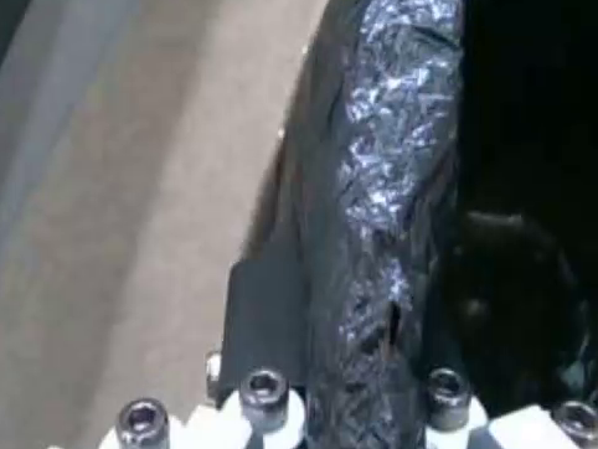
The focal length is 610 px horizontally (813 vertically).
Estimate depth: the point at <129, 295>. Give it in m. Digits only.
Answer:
0.528
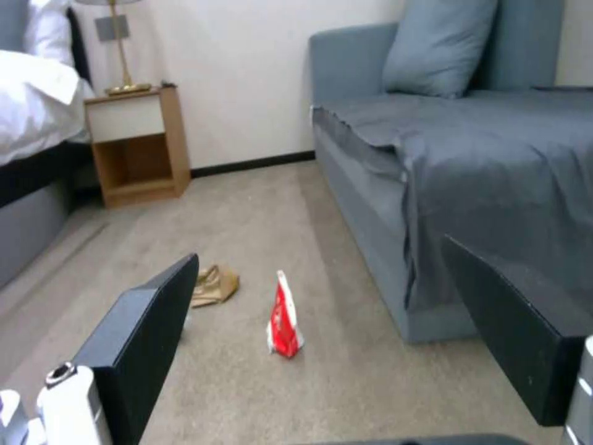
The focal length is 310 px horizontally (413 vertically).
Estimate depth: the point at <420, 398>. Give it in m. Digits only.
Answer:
0.533
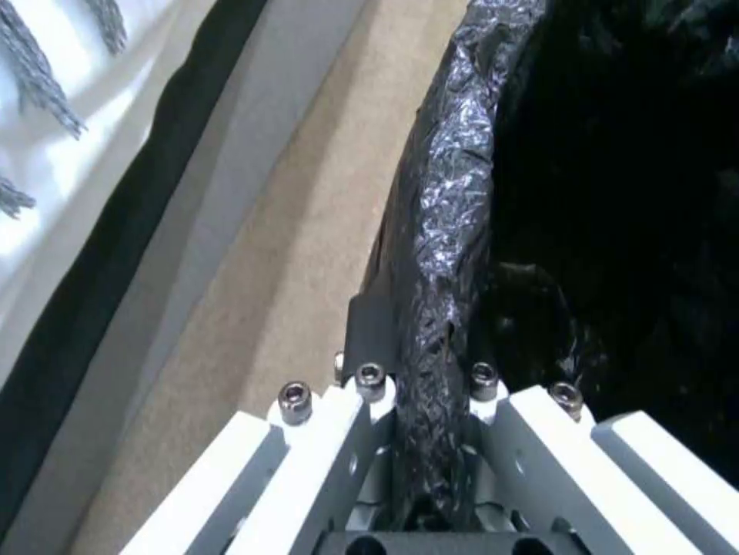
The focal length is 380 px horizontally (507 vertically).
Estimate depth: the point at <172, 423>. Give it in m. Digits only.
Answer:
0.489
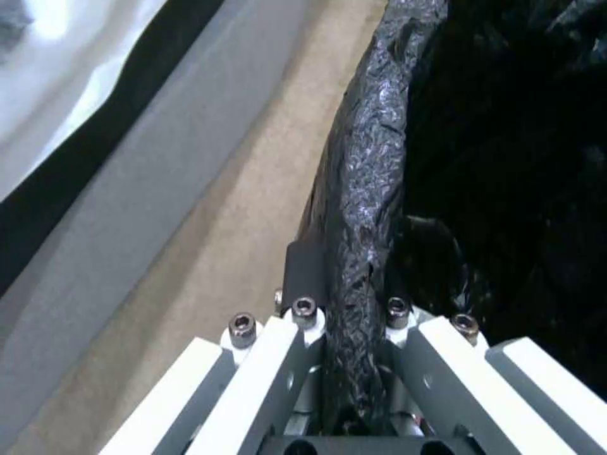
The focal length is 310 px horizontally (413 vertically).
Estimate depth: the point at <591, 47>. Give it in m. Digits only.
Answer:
0.163
